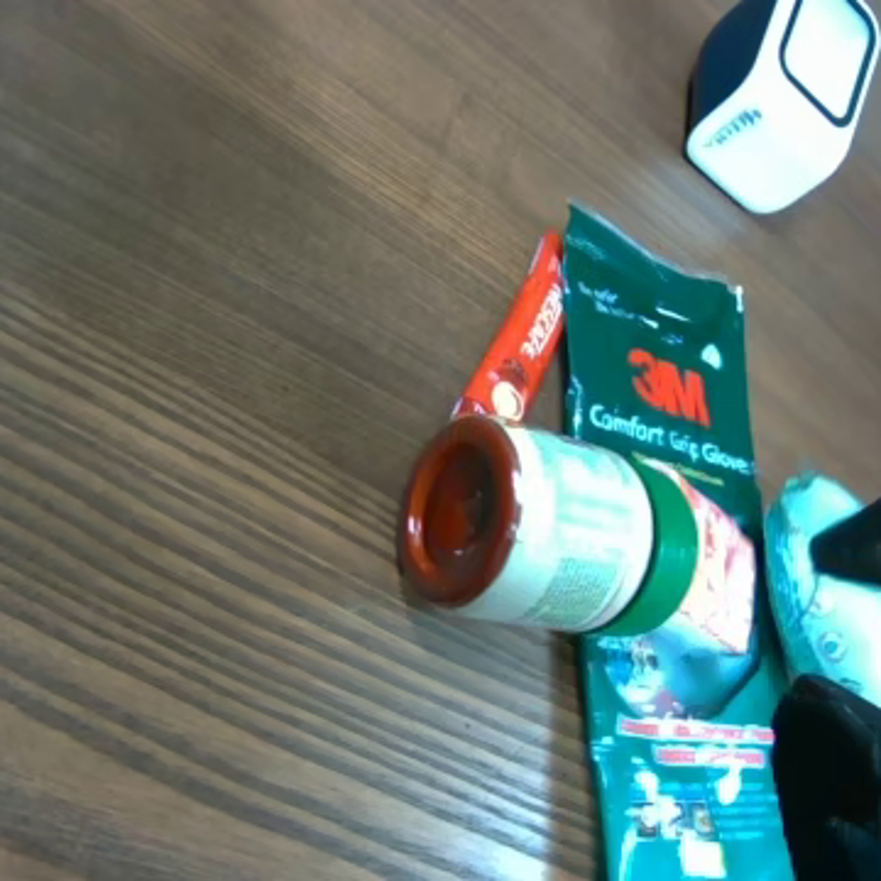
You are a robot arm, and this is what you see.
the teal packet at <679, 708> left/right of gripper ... right
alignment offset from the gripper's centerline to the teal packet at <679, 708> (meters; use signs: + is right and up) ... [0.125, -0.165]
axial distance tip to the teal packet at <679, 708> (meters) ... 0.170
